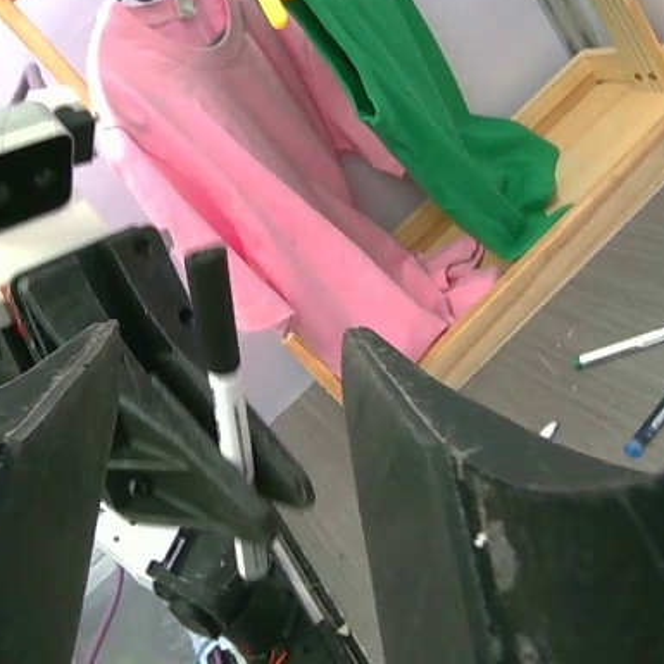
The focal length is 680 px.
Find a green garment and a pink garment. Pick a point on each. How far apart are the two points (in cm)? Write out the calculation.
Green garment: at (480, 180), depth ≈ 65.7 cm
Pink garment: at (226, 121), depth ≈ 60.7 cm
Difference in the image plane ≈ 25.0 cm
Depth difference = 65.7 − 60.7 = 5.0 cm
Straight-line distance = √(difference in the image plane² + depth difference²) = √(25.0² + 5.0²) = 25.5 cm
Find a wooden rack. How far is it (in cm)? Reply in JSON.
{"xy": [630, 111], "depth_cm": 80.9}
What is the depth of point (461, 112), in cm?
83.4
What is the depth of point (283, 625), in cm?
58.5
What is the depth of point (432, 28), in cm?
86.4
